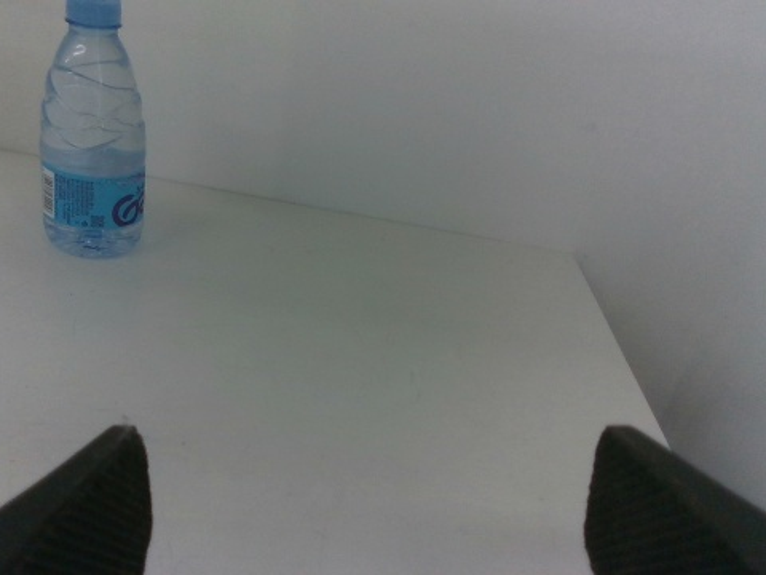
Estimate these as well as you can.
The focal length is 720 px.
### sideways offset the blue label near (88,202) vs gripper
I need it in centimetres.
17.0 left

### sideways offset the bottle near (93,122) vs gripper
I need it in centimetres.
15.8 left

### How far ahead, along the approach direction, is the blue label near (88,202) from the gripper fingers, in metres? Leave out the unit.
0.370

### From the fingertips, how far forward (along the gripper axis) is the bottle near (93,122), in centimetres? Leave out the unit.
36.4

